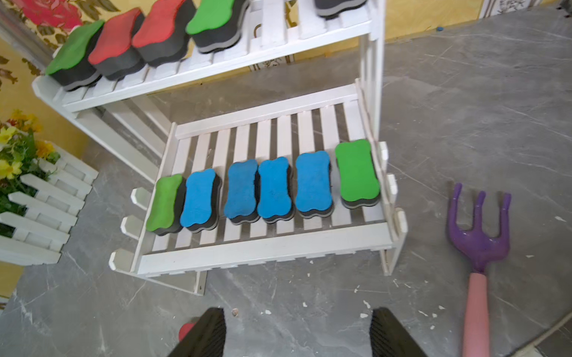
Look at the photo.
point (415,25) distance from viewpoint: 58.9 centimeters
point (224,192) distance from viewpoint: 32.5 centimeters
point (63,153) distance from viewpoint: 55.4 centimeters
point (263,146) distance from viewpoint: 34.3 centimeters
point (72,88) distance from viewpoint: 23.3 centimeters
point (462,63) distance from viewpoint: 49.9 centimeters
